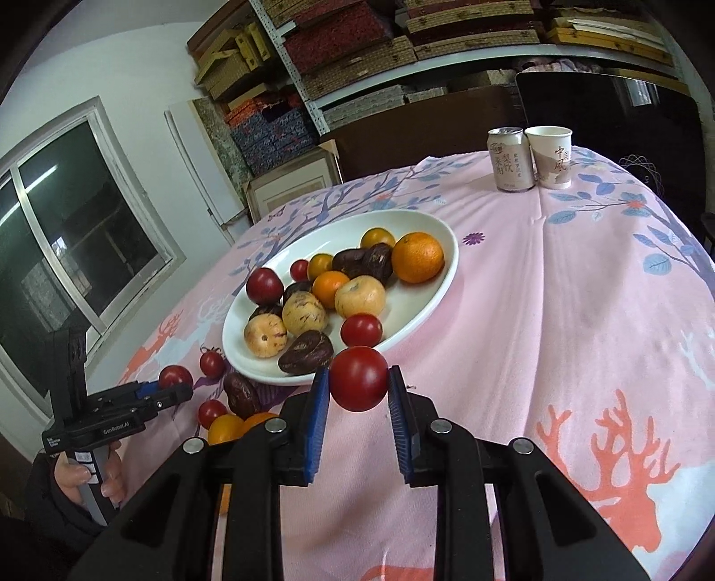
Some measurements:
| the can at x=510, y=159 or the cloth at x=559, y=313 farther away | The can |
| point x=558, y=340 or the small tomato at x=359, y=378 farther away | Point x=558, y=340 |
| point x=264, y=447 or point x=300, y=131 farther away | Point x=300, y=131 |
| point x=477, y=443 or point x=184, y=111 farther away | Point x=184, y=111 |
